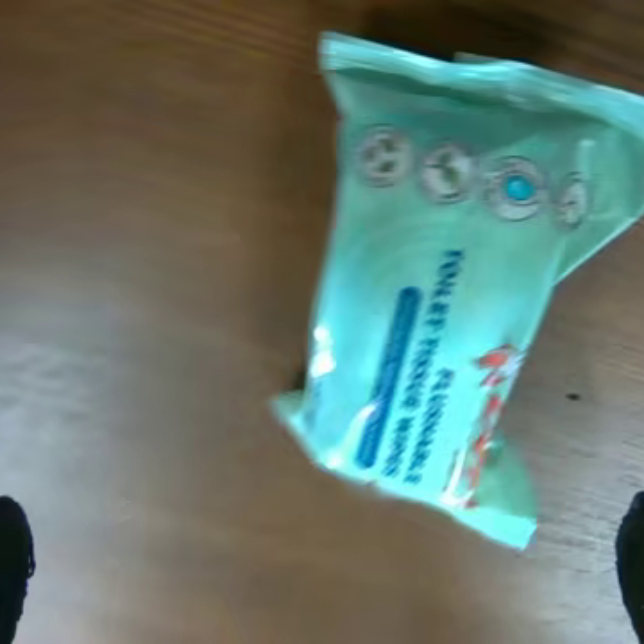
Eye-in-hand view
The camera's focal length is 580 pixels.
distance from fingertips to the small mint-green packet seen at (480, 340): 59 millimeters
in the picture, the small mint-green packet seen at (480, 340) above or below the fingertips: above
